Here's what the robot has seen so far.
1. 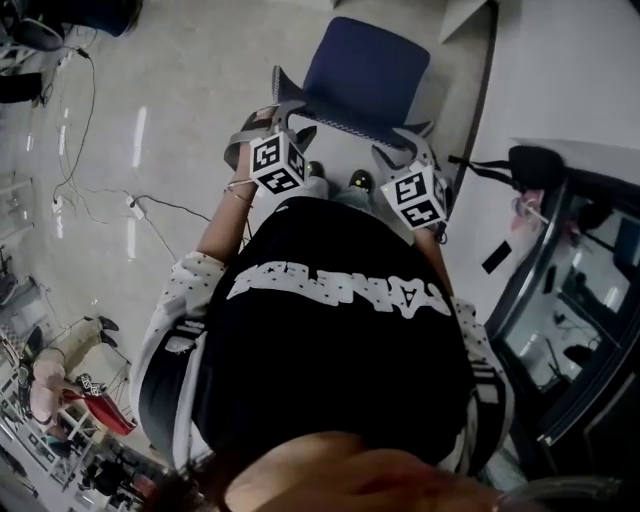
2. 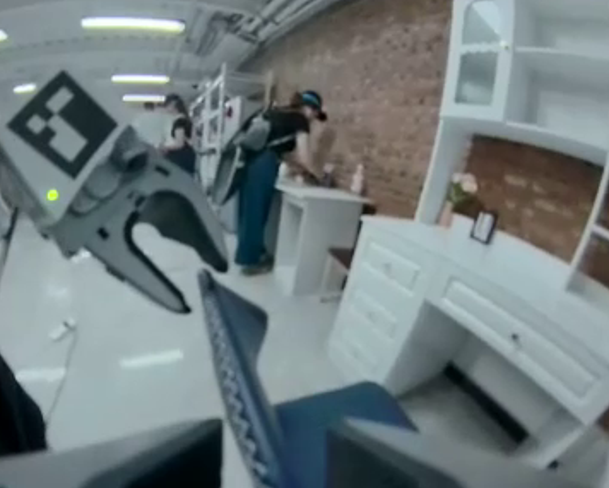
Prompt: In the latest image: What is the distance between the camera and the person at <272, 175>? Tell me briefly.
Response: 1.89 meters.

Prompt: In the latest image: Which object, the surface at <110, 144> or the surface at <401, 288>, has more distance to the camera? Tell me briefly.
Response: The surface at <401, 288> is deeper.

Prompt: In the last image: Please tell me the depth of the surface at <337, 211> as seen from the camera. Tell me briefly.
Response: Approximately 1.76 meters.

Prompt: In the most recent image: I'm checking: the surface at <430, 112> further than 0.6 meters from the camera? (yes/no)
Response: yes

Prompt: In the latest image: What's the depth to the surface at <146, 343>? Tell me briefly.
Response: Estimated at 1.08 meters.

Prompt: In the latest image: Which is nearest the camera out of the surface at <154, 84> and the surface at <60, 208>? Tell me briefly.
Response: That would be the surface at <60, 208>.

